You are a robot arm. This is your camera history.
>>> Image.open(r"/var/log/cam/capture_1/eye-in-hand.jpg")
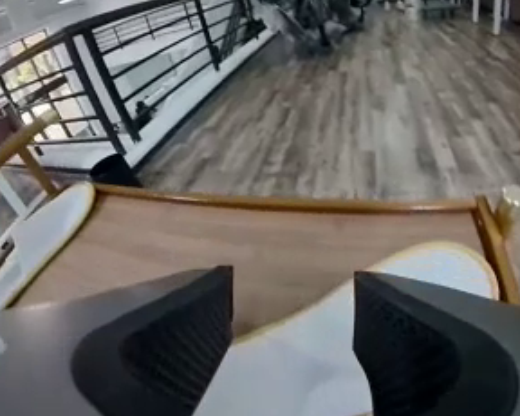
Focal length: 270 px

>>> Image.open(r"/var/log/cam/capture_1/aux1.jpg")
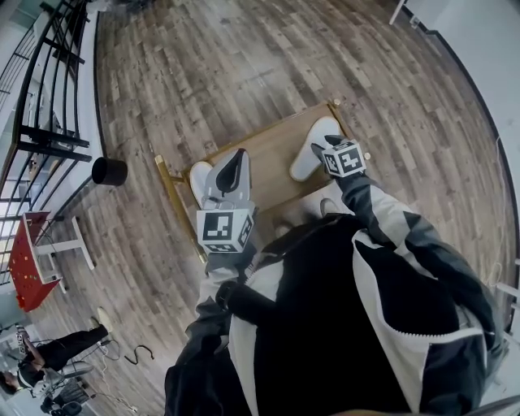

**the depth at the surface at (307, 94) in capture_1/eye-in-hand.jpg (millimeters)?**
1995 mm

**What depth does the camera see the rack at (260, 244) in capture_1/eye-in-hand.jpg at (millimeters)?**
290 mm

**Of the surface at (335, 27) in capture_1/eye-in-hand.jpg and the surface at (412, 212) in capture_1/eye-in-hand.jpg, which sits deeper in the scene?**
The surface at (335, 27) in capture_1/eye-in-hand.jpg

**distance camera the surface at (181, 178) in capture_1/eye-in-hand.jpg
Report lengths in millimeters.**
1625 mm

